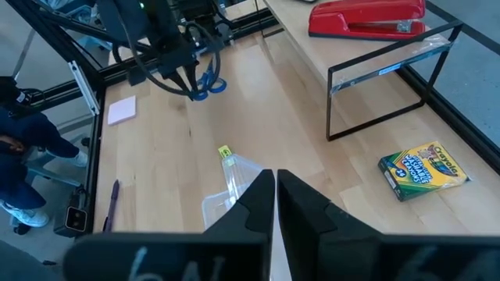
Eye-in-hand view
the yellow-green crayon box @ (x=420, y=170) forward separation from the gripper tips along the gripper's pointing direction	10.5 inches
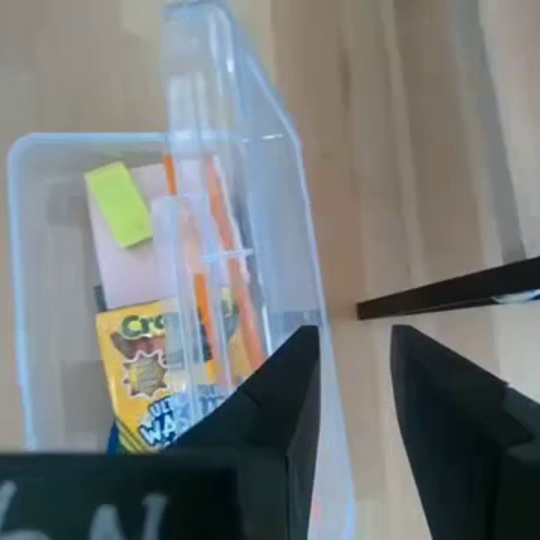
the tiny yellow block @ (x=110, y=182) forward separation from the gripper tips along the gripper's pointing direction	6.5 inches
